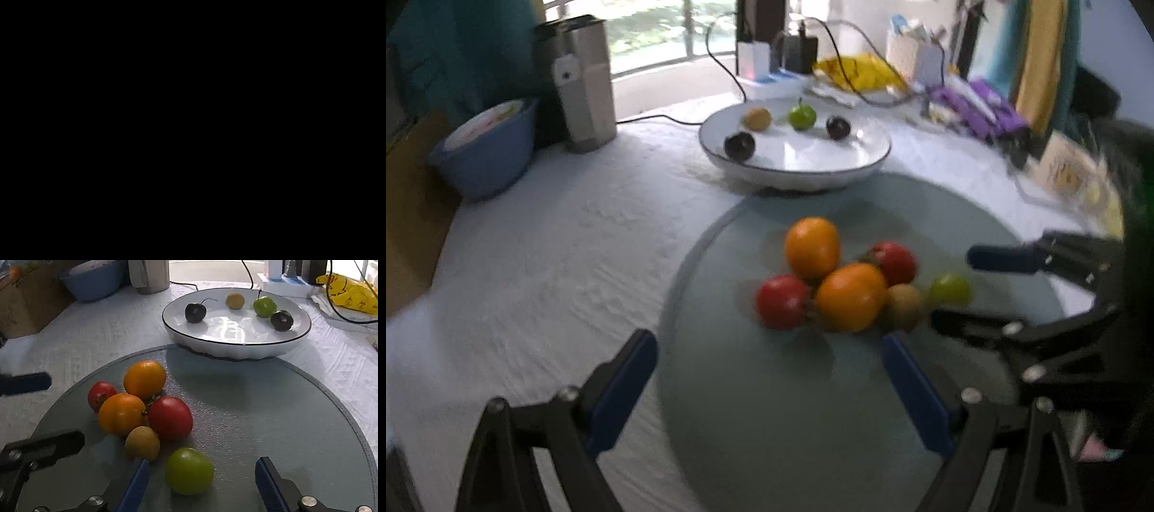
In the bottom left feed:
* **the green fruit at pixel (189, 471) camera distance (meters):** 0.111
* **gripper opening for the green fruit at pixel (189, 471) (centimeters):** 2.9
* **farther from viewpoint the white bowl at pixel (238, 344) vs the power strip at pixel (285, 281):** power strip
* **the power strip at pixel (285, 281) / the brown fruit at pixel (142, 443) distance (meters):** 0.375
